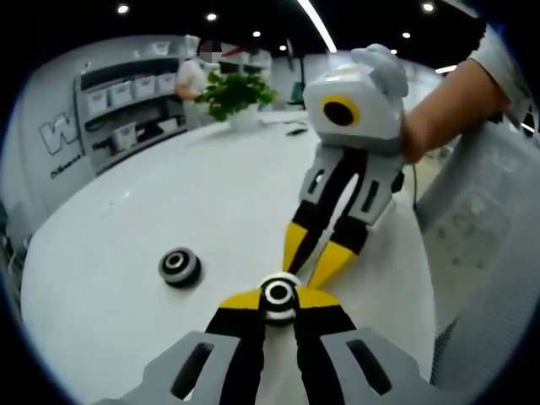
the white pot seen at [244, 117]–pixel [372, 164] distance (cm) = 72.9
depth order pixel [194, 193] vs the white pot seen at [244, 117] - farther = white pot seen at [244, 117]
lens-to-pixel [372, 164] distance (cm) = 12.5
distance camera to pixel [300, 196] (cm) = 16.0
